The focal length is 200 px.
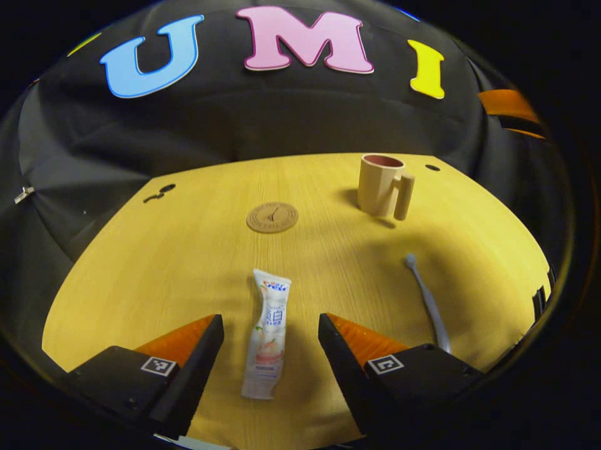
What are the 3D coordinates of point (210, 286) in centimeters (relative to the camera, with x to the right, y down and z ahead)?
(-11.4, 9.1, 22.8)

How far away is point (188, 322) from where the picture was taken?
0.595 ft

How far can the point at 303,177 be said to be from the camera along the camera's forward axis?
1.537ft

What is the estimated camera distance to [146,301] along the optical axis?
0.641 feet

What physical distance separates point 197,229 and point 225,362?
257mm

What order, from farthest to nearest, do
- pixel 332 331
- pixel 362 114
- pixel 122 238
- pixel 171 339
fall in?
pixel 362 114 > pixel 122 238 > pixel 332 331 > pixel 171 339

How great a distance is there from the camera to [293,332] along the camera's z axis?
18.3 centimetres

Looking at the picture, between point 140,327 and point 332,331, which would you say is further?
point 140,327

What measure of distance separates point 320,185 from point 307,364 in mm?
378

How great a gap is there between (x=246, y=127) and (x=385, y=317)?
571 mm

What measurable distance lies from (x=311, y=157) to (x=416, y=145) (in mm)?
385

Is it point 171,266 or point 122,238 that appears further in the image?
point 122,238

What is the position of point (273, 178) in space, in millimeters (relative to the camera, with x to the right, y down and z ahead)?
(-63, -128, 468)

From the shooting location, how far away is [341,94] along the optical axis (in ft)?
1.427

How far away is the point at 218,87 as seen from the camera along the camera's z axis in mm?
367

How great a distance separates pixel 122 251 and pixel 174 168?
14.90 inches

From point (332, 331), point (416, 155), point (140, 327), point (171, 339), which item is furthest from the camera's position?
point (416, 155)

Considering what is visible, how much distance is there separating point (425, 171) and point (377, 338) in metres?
0.591

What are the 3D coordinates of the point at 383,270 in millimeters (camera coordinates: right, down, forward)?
(113, 68, 246)

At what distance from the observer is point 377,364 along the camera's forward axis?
6.8cm

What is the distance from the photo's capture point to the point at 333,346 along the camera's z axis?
105mm

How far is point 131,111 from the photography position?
1.035ft

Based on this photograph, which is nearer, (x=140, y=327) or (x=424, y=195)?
(x=140, y=327)
